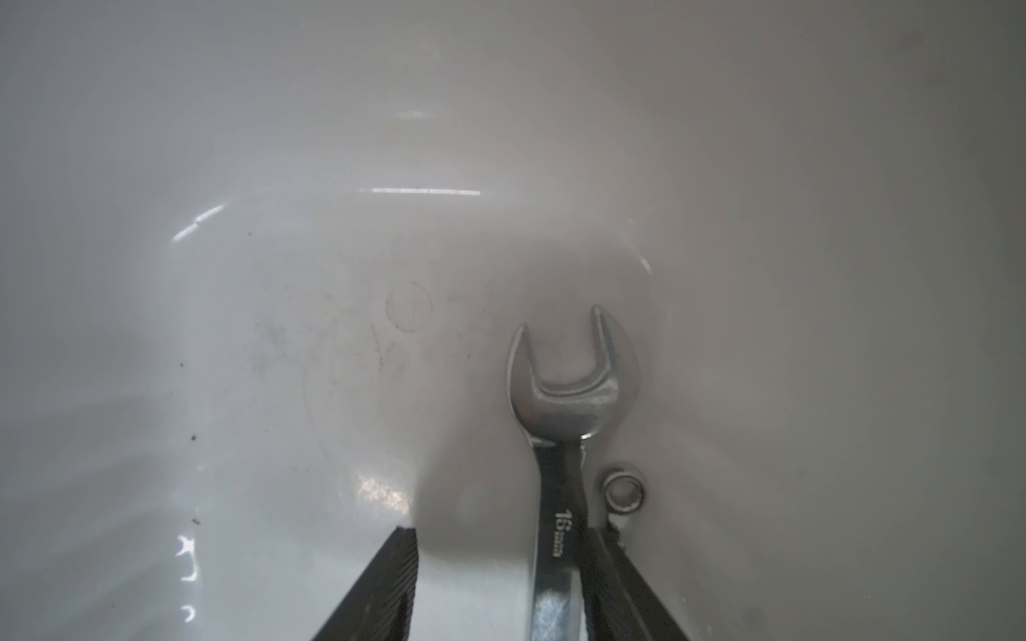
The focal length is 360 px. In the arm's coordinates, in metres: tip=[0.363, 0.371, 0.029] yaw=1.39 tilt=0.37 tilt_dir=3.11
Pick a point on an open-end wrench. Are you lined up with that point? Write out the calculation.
Open-end wrench: at (560, 487)
Spot straight below the gripper: (505, 520)
Error right in the image ≈ 0.014 m
Error up in the image ≈ 0.013 m
Image right, in the arm's axes = (cos(yaw), sin(yaw)) = (cos(1.39), sin(1.39)) = (0.180, 0.984)
Image up, in the arm's axes = (-sin(yaw), cos(yaw)) = (-0.984, 0.180)
Move = error right × image right + error up × image up = 0.014 × (0.180, 0.984) + 0.013 × (-0.984, 0.180) = (-0.010, 0.016) m
New position = tip + move = (0.363, 0.371) + (-0.010, 0.016) = (0.353, 0.387) m
Length of the move = √((-0.010)² + 0.016²) = 0.019 m
Lined up (within 0.02 m)? 0.019 < 0.02, so yes
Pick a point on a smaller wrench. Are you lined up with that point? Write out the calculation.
Smaller wrench: at (624, 494)
Spot straight below the gripper: (505, 520)
Error right in the image ≈ 0.033 m
Error up in the image ≈ 0.007 m
Image right, in the arm's axes = (cos(yaw), sin(yaw)) = (cos(1.39), sin(1.39)) = (0.180, 0.984)
Image up, in the arm's axes = (-sin(yaw), cos(yaw)) = (-0.984, 0.180)
Move = error right × image right + error up × image up = 0.033 × (0.180, 0.984) + 0.007 × (-0.984, 0.180) = (-0.001, 0.034) m
New position = tip + move = (0.363, 0.371) + (-0.001, 0.034) = (0.362, 0.405) m
Length of the move = √((-0.001)² + 0.034²) = 0.034 m
Lined up (within 0.02 m)? 0.034 ≥ 0.02, so no
